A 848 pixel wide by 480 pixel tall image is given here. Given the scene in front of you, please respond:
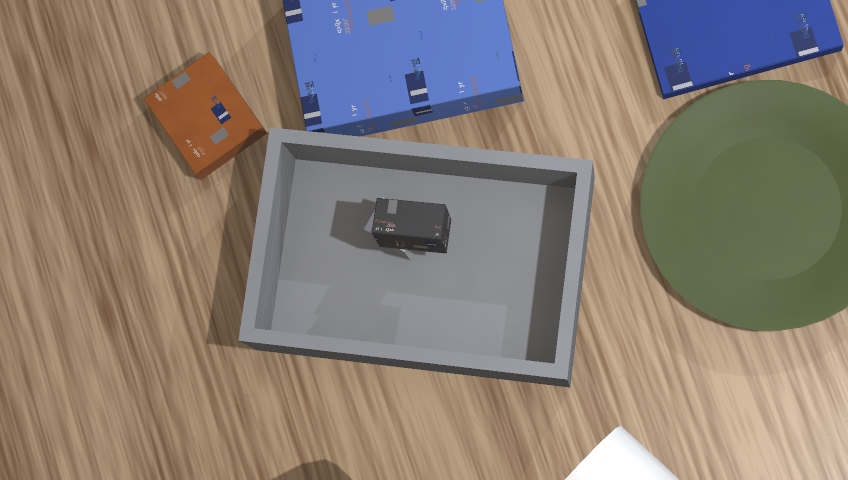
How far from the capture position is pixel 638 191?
1.680 m

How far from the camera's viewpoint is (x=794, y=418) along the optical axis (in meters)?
1.626

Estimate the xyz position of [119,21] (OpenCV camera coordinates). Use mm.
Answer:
(-302, -217, 1770)

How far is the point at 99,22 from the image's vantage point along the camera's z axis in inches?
69.79

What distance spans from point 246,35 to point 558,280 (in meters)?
0.392

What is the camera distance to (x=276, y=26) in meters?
1.750

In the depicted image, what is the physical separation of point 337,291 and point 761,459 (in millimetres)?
423

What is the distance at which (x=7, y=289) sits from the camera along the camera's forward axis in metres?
1.735

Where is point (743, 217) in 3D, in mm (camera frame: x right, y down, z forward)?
(297, -21, 1660)

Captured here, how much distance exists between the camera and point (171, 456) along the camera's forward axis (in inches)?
66.42

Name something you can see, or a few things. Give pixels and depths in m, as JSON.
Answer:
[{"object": "plate", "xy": [753, 205], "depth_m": 1.661}]

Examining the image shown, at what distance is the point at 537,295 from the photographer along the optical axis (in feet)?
5.480

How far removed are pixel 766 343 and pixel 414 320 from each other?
0.327 meters

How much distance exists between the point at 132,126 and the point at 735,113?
582 millimetres

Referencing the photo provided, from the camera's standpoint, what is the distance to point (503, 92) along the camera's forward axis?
166.3 cm
